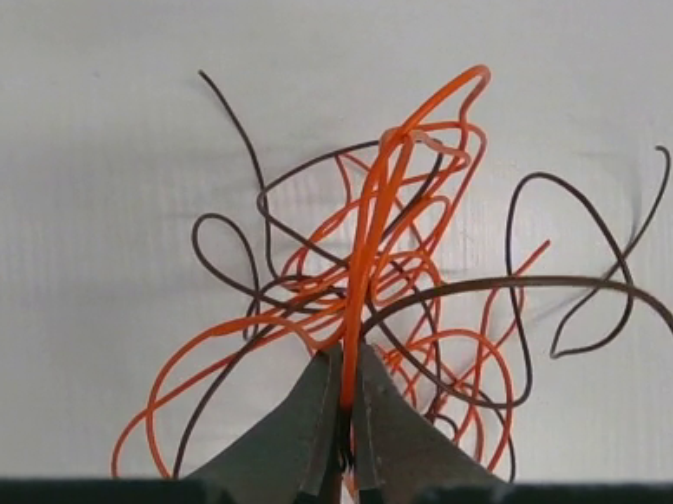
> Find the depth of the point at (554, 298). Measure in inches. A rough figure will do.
12
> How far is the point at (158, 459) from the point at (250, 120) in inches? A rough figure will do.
6
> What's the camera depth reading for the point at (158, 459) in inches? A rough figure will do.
11
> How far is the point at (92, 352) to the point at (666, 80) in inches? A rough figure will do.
11
